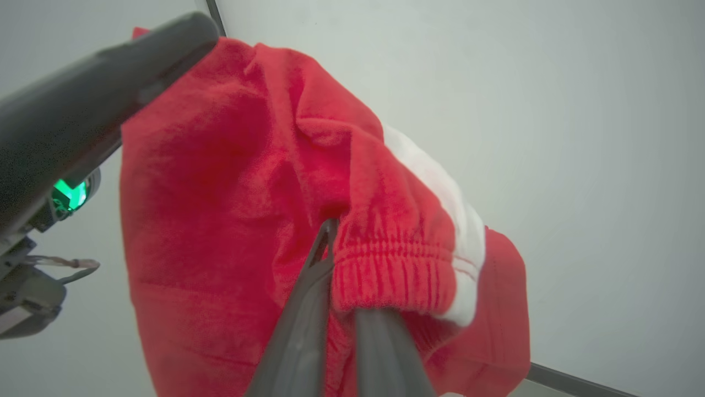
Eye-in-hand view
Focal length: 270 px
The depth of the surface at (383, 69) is 517 mm.
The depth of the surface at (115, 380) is 594 mm.
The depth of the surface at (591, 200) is 391 mm.
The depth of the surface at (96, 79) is 66 mm.
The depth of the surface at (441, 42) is 432 mm.
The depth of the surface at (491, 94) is 419 mm.
